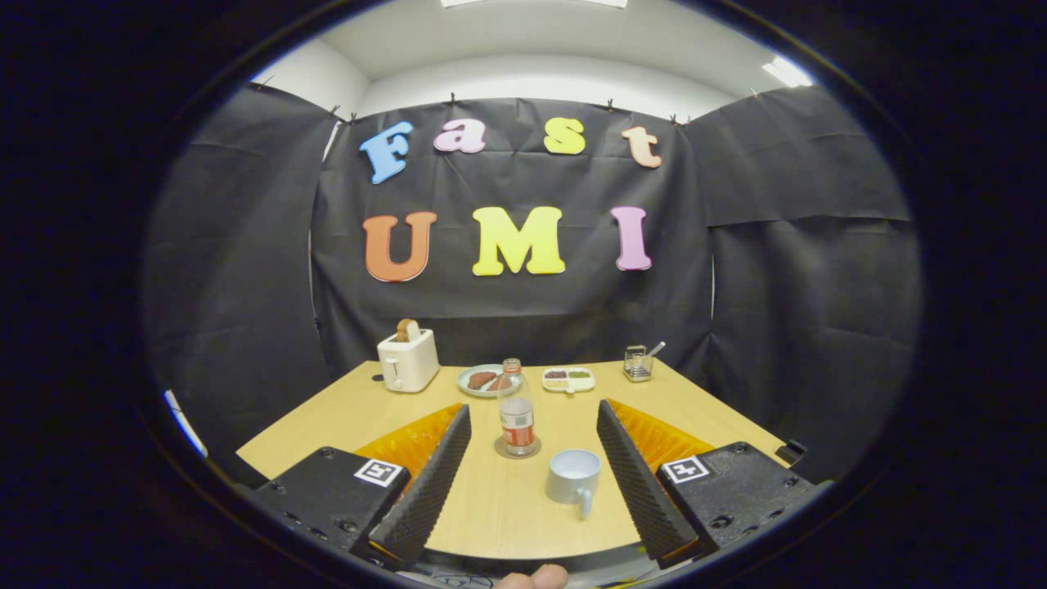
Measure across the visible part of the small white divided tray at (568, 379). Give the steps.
Physical size ≈ 17.0 cm
Opposite edges: (541, 381), (595, 379)
Size in pixels = sqrt((595 - 541)^2 + (381 - 379)^2) = 54 px
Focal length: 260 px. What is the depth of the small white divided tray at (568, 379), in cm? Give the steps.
Depth = focal length * physical size / size in pixels = 260 * 17.0 / 54 = 81.9 cm
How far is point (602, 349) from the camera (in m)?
1.037
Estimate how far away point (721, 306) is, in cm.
97.5
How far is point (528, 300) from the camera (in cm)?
100.5
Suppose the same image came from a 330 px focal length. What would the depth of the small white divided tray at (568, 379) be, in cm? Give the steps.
Depth = focal length * physical size / size in pixels = 330 * 17.0 / 54 = 103.9 cm
